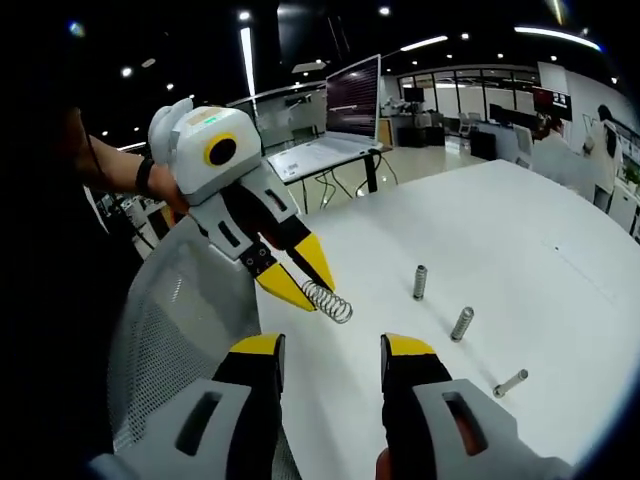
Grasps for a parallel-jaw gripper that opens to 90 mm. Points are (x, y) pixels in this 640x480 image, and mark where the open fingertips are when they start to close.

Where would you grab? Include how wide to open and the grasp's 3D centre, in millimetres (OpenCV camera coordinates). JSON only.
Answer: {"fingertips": [[400, 278], [439, 291]], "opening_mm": 59, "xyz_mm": [125, 55, 266]}

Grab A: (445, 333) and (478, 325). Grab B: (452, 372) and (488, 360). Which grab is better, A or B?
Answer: A

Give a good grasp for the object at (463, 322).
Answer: [[448, 319], [474, 331]]

